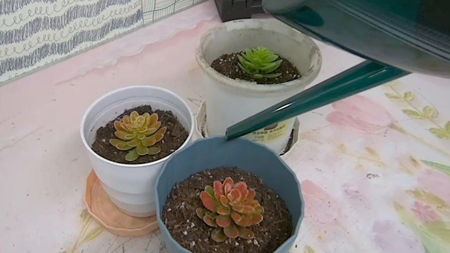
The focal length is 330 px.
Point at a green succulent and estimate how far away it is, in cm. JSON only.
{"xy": [260, 61], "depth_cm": 46.5}
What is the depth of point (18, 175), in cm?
48.8
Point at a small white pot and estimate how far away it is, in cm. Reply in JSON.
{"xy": [128, 180], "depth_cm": 35.5}
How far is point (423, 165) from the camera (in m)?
0.490
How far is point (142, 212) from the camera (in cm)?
40.9
